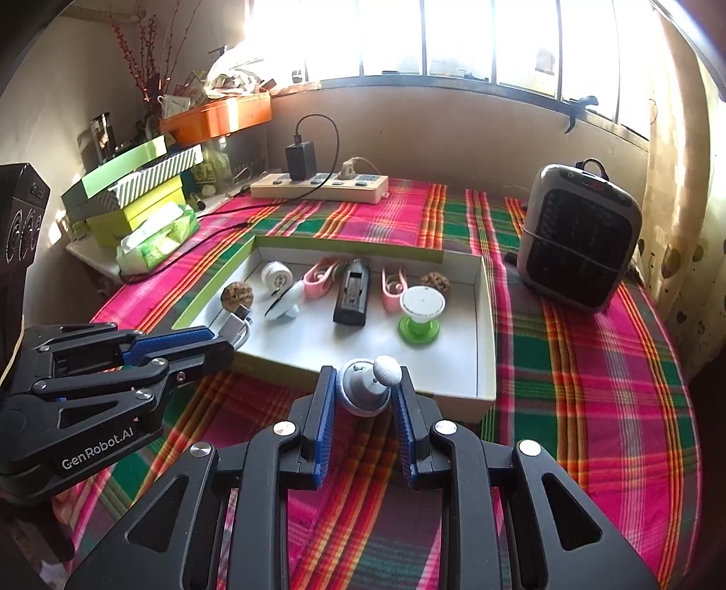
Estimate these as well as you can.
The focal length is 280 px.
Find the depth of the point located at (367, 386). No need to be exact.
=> 107 millimeters
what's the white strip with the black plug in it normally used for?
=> it's used to plug in several electrical devices at once.
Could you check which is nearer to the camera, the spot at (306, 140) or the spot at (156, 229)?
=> the spot at (156, 229)
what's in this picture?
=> black gripper jaws hold a small grey and white object in front of a shallow box of little items, on a table with a bright plaid cloth by a window.
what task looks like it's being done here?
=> picking up and sorting small items
